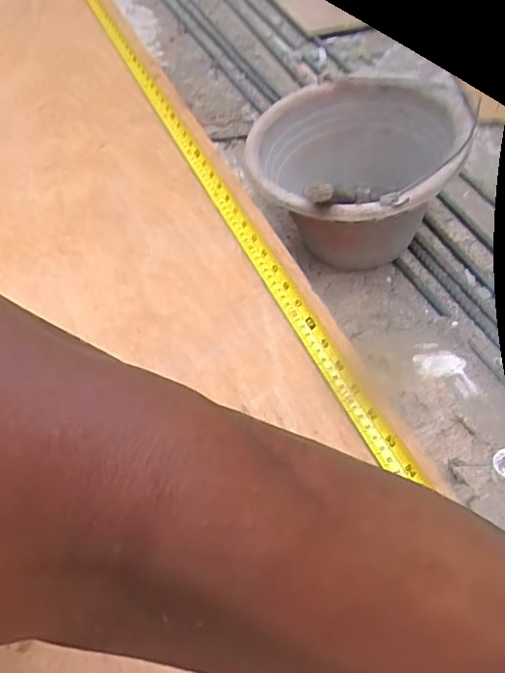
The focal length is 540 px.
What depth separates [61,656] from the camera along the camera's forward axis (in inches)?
14.93

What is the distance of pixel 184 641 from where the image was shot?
120 mm

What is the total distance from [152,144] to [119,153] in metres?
0.05

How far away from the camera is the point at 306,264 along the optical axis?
745 mm

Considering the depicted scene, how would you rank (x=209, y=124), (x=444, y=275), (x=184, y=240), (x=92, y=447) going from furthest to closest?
(x=209, y=124)
(x=444, y=275)
(x=184, y=240)
(x=92, y=447)

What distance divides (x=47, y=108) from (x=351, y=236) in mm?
530

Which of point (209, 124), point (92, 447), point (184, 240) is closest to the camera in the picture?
point (92, 447)

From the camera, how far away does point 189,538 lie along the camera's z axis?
10.4cm

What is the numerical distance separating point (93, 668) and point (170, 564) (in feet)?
1.10

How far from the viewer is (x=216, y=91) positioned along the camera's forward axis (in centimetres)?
106.6

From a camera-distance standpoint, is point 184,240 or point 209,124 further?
point 209,124

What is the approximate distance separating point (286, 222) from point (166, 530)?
715mm

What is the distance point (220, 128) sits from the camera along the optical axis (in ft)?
3.31

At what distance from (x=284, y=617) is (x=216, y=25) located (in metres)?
1.50

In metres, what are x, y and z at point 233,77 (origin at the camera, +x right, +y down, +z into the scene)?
(-0.038, -0.519, 1.084)

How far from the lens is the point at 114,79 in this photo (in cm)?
79.1

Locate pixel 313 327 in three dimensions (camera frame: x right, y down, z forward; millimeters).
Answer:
(53, -8, 466)

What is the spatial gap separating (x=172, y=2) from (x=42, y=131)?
0.84m

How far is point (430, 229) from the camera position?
0.76m

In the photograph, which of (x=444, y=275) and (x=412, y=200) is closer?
(x=412, y=200)

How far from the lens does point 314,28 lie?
4.099 ft

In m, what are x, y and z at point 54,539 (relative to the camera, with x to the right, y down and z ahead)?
(-0.036, 0.037, 0.098)

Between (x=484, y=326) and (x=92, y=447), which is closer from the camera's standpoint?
(x=92, y=447)
